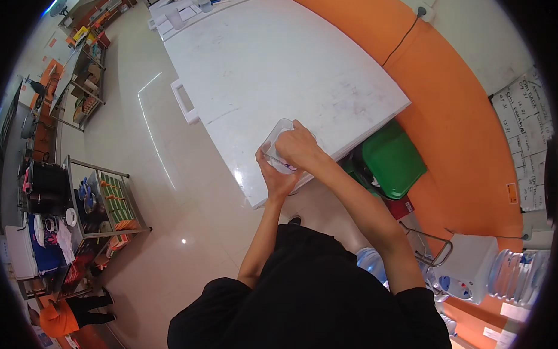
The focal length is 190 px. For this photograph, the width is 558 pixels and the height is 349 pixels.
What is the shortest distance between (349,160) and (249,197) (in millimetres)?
726

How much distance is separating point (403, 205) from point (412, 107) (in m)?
0.885

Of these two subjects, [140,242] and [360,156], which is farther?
[140,242]

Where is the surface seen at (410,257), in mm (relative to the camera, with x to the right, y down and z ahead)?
(228, 141, 238)

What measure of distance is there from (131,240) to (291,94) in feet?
6.030

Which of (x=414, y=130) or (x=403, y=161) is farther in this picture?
(x=403, y=161)

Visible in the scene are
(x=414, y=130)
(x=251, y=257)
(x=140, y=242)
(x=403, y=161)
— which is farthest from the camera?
(x=140, y=242)

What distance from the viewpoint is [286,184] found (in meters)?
0.460

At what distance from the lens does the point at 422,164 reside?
924mm

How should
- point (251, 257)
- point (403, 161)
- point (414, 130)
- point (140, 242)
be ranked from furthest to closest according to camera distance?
point (140, 242), point (403, 161), point (414, 130), point (251, 257)

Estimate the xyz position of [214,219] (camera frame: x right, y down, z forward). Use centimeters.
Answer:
(-51.7, 35.9, 140.2)

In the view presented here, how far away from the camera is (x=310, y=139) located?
1.240 ft

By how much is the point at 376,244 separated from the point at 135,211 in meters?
1.909

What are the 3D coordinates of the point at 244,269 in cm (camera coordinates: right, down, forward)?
(-8.5, 23.0, 40.3)

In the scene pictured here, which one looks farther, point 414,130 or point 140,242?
point 140,242

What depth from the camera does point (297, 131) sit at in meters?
0.395

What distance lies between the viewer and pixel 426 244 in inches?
47.47

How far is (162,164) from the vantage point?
58.73 inches

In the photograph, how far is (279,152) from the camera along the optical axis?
396mm

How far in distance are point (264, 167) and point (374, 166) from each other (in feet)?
2.446

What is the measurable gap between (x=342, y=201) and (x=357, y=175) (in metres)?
0.834

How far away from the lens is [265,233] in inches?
17.66

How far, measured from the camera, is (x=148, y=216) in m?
1.416
